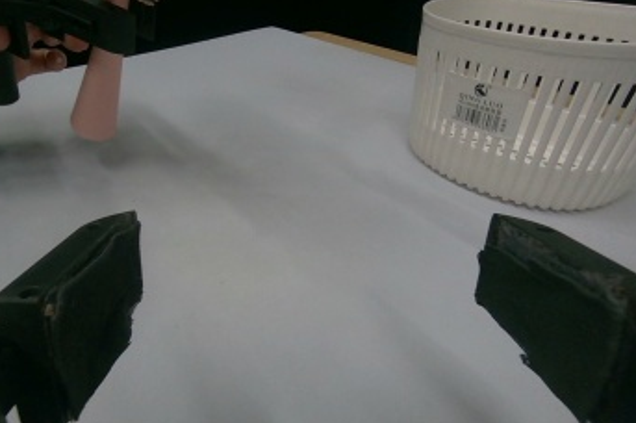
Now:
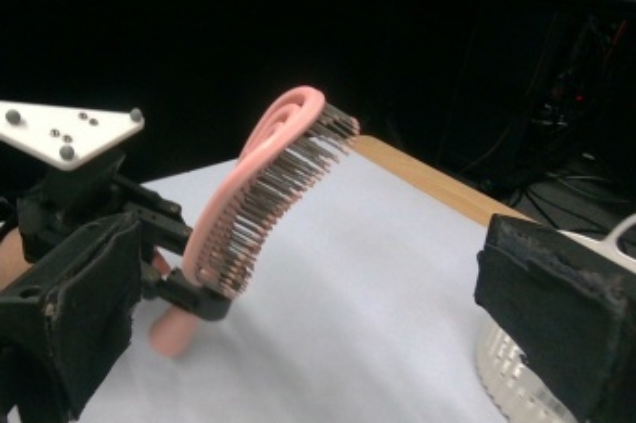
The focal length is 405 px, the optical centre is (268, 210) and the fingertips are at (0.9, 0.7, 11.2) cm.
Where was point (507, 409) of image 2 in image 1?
[441, 165]
